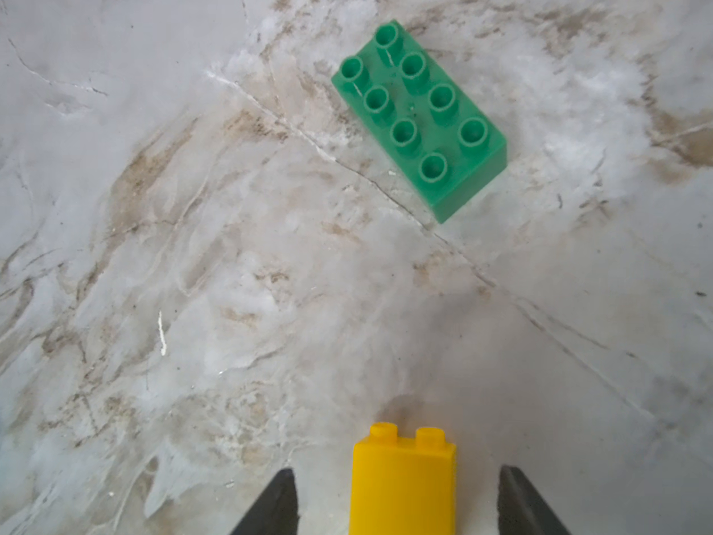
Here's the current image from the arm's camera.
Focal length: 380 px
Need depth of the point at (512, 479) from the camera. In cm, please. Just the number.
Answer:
8.3
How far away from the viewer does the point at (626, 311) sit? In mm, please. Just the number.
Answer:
113
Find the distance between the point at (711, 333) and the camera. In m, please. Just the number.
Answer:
0.103
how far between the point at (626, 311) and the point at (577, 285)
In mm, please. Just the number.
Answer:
16
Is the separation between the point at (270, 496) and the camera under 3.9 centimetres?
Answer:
no
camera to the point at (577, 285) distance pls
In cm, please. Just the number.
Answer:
11.9
